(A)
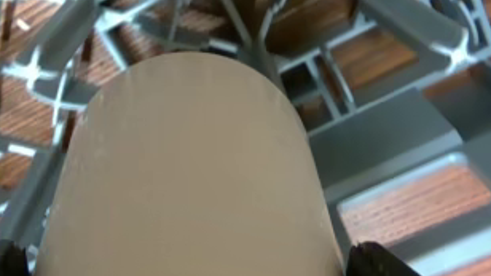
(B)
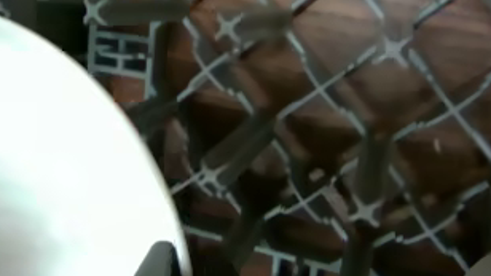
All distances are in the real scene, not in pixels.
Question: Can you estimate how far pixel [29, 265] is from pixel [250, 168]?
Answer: 16.2 cm.

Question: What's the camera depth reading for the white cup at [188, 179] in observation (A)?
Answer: 9.1 cm.

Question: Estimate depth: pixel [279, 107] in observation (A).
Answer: 12.5 cm.

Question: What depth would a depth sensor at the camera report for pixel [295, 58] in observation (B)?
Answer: 25.8 cm.

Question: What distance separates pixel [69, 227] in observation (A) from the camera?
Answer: 8.8 cm.

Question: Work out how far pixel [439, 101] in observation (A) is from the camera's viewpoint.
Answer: 22.8 cm.

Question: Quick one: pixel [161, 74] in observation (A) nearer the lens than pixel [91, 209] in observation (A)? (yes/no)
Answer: No.

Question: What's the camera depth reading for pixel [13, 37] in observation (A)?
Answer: 22.0 cm.

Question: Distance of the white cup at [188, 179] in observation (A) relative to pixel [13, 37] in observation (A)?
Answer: 16.8 cm.

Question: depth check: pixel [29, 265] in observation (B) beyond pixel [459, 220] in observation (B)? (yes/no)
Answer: No.

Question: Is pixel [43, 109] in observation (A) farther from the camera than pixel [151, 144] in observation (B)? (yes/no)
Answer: No.

